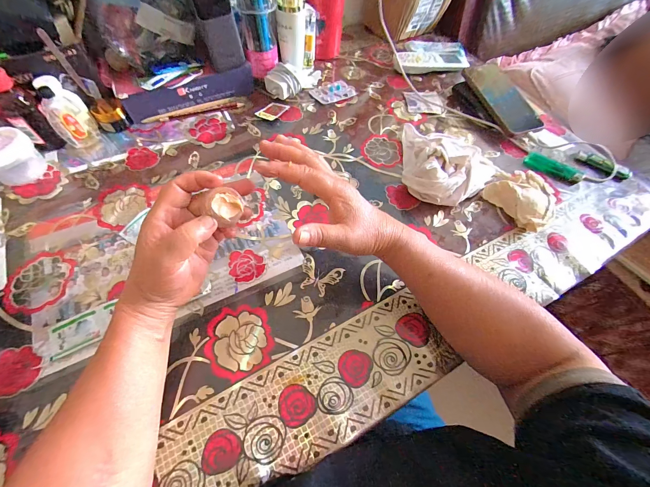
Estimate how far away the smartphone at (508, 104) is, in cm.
50.8
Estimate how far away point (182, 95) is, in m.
0.472
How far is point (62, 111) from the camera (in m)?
0.390
